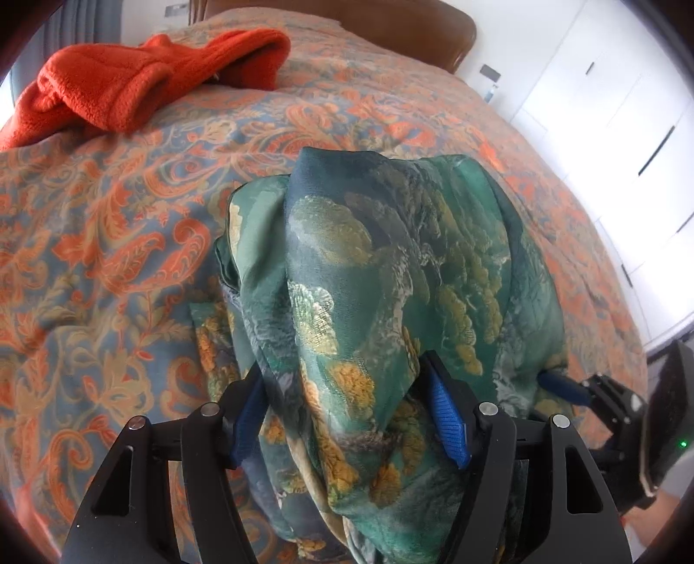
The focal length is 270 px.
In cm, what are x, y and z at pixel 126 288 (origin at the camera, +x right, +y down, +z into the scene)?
(-16.0, 0.0, 15.0)

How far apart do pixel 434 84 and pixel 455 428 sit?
3.523 ft

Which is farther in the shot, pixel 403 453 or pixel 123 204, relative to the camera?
pixel 123 204

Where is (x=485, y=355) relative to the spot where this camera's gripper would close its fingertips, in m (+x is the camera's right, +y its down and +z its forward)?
(0.088, 0.007, 0.015)

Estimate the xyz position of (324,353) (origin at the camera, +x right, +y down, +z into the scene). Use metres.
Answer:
(-0.006, 0.021, 0.085)

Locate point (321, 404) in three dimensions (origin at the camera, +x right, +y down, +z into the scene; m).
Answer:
(-0.007, 0.038, 0.081)

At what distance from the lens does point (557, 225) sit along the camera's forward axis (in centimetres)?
41.9

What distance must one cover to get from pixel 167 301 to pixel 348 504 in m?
0.17

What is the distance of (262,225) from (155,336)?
112mm

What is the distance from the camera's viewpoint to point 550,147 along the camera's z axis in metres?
1.21

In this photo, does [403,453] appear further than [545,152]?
No

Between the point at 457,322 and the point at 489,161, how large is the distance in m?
0.45

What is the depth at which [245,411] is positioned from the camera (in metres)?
0.08

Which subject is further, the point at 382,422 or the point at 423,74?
the point at 423,74

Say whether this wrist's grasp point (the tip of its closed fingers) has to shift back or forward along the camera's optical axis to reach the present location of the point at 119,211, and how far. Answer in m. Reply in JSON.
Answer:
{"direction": "forward", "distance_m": 0.040}

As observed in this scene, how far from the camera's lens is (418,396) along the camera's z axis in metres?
0.10

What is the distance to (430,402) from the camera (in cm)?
9.4

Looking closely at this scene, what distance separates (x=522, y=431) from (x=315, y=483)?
7.6 cm

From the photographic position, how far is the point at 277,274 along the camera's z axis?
4.50 inches

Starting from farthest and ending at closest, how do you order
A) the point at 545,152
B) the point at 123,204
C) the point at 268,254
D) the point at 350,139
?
the point at 545,152 → the point at 350,139 → the point at 123,204 → the point at 268,254

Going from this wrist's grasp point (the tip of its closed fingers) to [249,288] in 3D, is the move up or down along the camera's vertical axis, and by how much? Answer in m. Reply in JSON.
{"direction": "up", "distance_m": 0.035}

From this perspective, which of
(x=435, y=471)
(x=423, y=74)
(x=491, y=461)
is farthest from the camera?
(x=423, y=74)

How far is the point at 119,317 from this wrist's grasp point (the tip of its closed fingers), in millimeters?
158

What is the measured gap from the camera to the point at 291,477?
0.298ft

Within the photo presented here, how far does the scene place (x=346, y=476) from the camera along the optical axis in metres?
0.07

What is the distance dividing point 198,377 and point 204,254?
0.295ft

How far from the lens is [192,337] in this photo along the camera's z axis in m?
0.16
